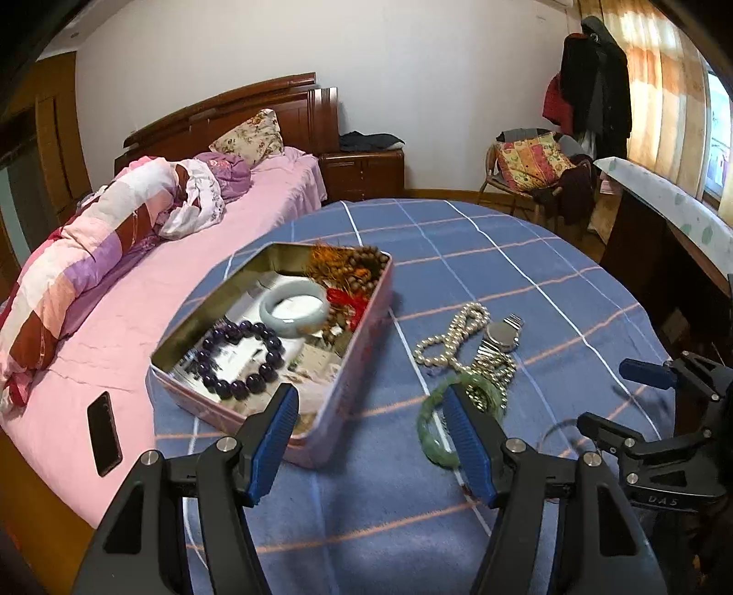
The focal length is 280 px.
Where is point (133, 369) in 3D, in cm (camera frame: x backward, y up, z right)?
(-39.4, -10.2, -45.3)

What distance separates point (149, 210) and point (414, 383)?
40.15 inches

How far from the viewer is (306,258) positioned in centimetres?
30.5

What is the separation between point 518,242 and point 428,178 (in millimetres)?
1944

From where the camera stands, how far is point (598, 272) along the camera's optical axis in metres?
0.306

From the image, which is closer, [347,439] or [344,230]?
[347,439]

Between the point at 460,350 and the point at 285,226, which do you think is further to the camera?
the point at 285,226

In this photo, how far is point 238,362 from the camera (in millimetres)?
226

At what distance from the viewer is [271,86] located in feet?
4.420

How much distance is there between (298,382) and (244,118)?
78.66 inches

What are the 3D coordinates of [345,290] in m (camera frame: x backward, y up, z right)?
(-0.274, 0.025, -0.023)

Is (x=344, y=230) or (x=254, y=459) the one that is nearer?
(x=254, y=459)

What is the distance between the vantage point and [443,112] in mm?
1647

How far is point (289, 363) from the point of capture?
0.227 metres

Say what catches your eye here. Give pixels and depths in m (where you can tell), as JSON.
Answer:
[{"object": "pale bangle", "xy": [294, 309]}, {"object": "purple bead bracelet", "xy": [241, 354]}, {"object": "open pink tin", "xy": [352, 361], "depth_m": 0.182}]

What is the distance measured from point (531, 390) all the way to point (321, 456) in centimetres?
17.1

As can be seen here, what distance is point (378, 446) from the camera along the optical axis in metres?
0.177

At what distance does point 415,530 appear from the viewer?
0.127 m
